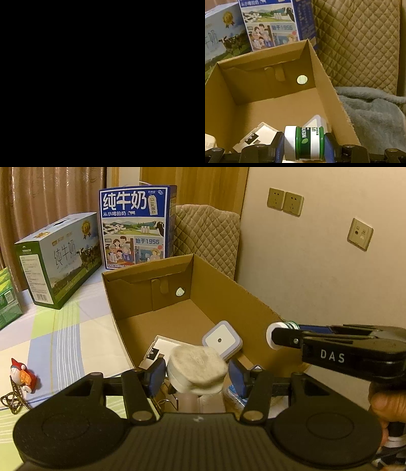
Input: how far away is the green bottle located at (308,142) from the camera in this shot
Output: 5.3 in
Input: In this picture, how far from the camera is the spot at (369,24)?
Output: 27.2 in
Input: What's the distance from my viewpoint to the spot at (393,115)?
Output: 25.9 in
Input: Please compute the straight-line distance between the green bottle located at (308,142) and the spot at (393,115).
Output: 24.2 in
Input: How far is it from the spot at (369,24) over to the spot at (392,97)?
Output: 12.0 in
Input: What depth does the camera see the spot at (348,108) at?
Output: 27.6 in
